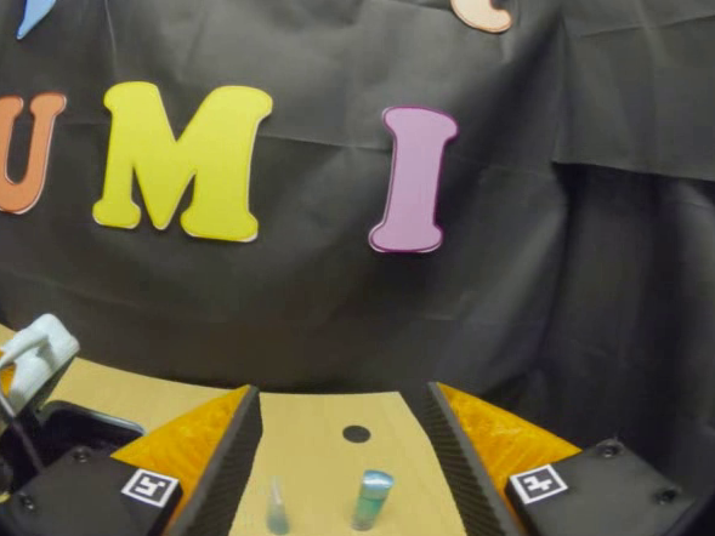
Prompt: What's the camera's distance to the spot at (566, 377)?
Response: 35.5 inches.

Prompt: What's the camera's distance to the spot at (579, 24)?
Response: 30.1 inches.

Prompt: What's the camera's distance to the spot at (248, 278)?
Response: 29.2 inches.

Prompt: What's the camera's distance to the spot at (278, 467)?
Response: 23.9 inches.

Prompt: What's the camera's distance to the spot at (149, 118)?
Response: 24.9 inches.

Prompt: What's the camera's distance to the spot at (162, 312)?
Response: 28.7 inches.

